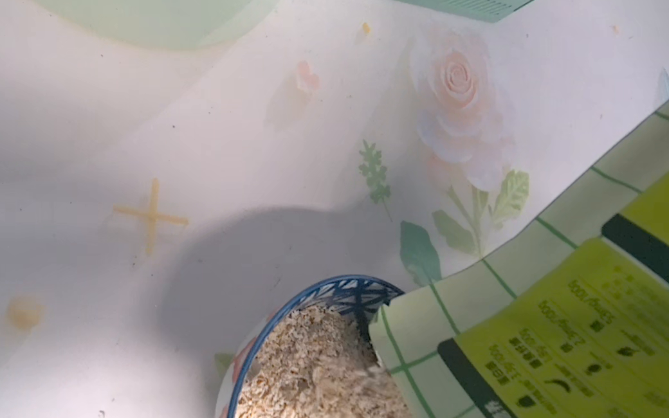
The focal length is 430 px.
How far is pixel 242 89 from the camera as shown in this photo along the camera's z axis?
22.0 centimetres

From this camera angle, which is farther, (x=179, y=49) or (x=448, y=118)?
(x=448, y=118)

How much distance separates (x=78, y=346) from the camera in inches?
6.05

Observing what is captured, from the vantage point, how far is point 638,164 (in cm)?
18.6

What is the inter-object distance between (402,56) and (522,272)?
0.16 metres

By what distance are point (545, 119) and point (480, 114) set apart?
0.288 feet

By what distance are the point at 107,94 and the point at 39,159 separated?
3.9cm

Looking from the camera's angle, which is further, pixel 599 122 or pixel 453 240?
pixel 599 122

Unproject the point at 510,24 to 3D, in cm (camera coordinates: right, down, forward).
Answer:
(13.3, -13.5, 38.9)

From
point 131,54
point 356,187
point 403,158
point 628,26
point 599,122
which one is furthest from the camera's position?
point 628,26

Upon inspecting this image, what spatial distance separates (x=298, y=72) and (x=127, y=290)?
0.14 meters

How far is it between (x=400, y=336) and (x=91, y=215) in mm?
139

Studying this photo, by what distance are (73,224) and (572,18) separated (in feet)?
1.53

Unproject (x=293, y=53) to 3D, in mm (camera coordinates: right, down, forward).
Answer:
(-25, -79, 244)

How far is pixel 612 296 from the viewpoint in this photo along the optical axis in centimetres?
16.5

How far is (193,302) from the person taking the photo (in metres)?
0.19

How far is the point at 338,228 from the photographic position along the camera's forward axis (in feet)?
0.81

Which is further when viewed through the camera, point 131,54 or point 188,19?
point 188,19

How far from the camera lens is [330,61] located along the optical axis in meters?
0.26

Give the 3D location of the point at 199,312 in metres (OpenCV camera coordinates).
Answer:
(-0.063, 0.045, 0.188)

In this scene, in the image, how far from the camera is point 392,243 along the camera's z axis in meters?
0.27

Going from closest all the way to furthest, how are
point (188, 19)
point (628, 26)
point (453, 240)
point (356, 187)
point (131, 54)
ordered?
point (131, 54) < point (188, 19) < point (356, 187) < point (453, 240) < point (628, 26)

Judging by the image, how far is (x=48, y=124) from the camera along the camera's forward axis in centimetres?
15.8
